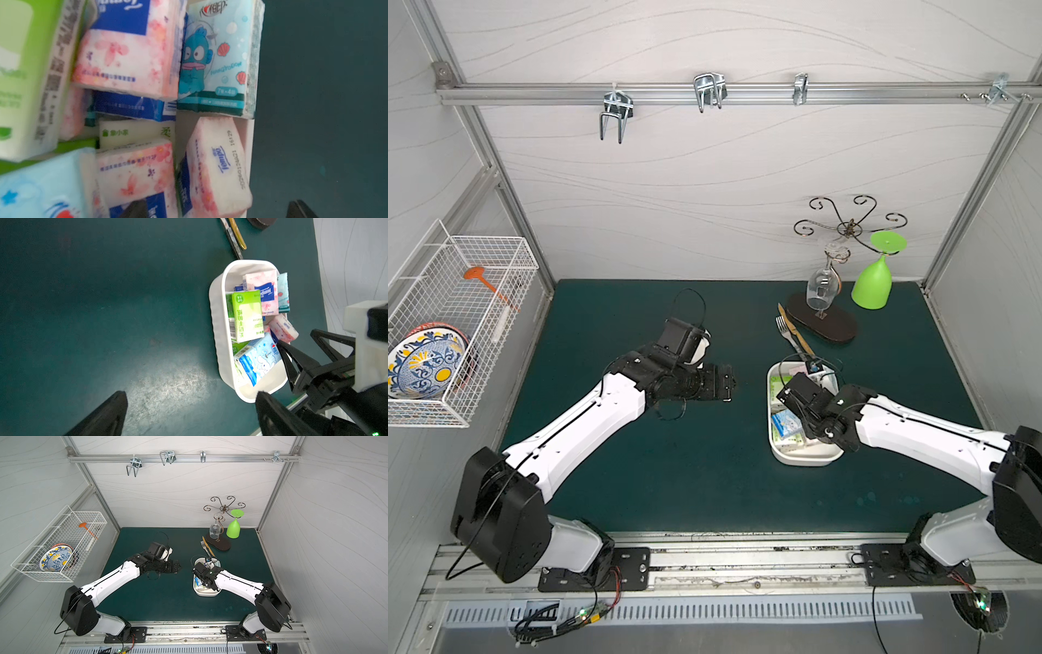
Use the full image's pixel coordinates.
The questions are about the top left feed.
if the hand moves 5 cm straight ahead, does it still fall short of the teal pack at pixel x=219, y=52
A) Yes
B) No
A
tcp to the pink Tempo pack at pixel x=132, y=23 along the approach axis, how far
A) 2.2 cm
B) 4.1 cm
B
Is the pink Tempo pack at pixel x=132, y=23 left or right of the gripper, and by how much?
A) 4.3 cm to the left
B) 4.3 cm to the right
A
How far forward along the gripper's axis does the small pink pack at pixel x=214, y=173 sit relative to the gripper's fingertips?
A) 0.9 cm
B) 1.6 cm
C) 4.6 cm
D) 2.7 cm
D
